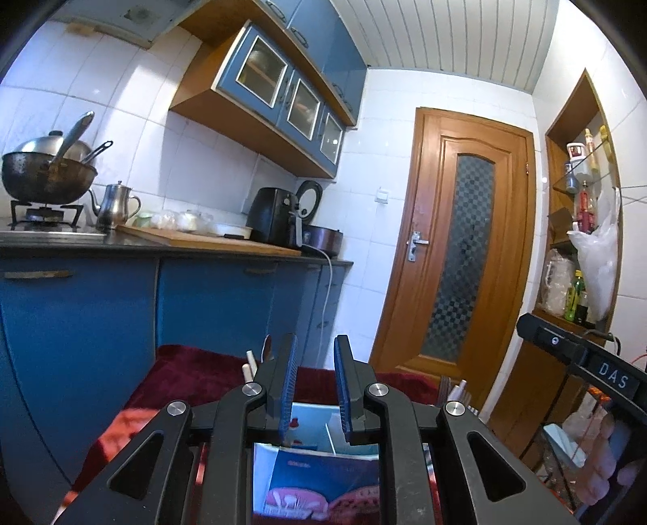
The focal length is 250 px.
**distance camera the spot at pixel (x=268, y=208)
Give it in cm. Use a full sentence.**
Looking through the camera, the spot at pixel (x=268, y=208) is about 112.8 centimeters away.

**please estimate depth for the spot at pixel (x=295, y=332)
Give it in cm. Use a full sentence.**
In this image, the depth of the spot at pixel (x=295, y=332) is roughly 114.0 centimeters.

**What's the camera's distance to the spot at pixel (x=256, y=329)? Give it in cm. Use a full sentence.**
From the look of it, the spot at pixel (x=256, y=329) is 84.8 centimeters from the camera.

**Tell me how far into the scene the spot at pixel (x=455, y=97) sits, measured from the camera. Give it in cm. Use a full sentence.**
Relative to the camera, the spot at pixel (x=455, y=97) sits at a depth of 120.4 centimeters.

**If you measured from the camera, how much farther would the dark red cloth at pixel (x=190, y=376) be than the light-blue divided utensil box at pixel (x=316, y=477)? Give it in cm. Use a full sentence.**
The camera's distance to the dark red cloth at pixel (x=190, y=376) is greater than its distance to the light-blue divided utensil box at pixel (x=316, y=477) by 21.3 centimeters.

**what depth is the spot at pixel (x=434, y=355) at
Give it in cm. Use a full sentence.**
The scene depth at the spot at pixel (x=434, y=355) is 135.5 centimeters.

